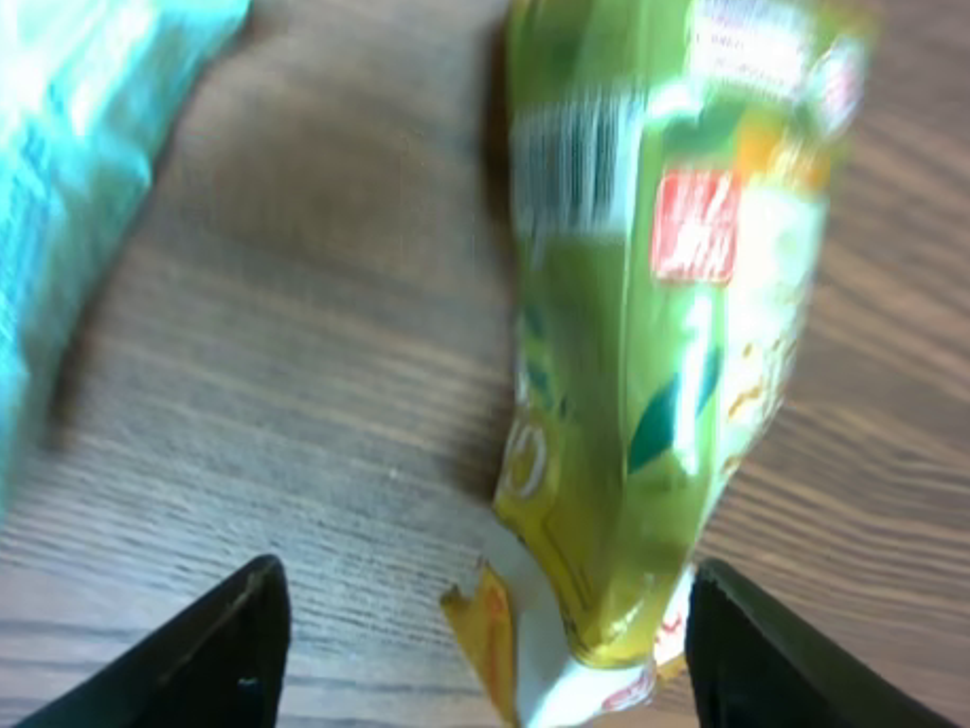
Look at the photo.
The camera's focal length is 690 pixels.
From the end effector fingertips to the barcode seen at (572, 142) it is 68 mm.
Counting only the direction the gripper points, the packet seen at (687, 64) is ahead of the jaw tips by 31 mm.
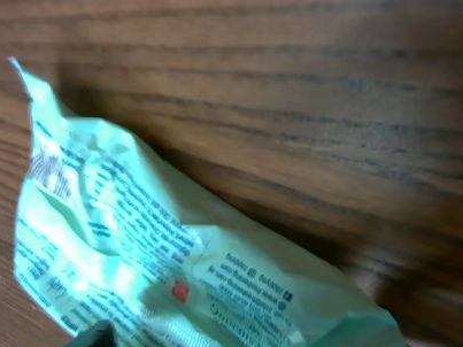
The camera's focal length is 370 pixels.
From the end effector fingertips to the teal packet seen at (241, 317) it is 10 mm.
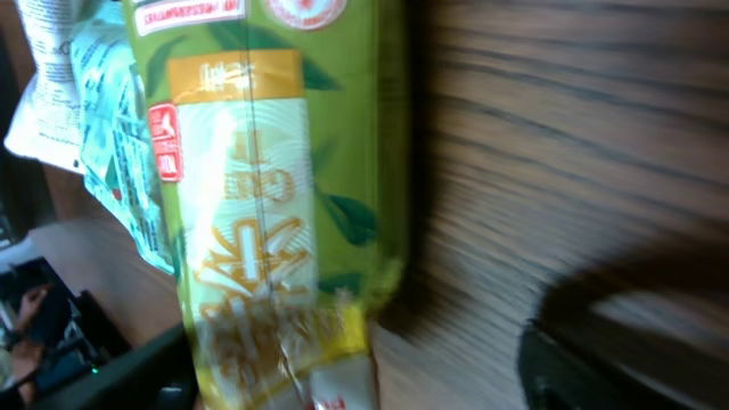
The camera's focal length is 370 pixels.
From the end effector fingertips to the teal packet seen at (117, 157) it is 145 mm.
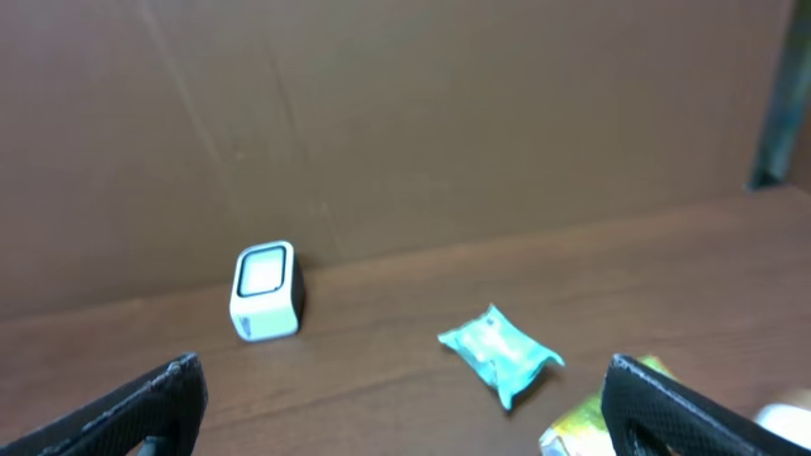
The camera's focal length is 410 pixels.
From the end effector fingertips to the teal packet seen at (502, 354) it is 383 mm.
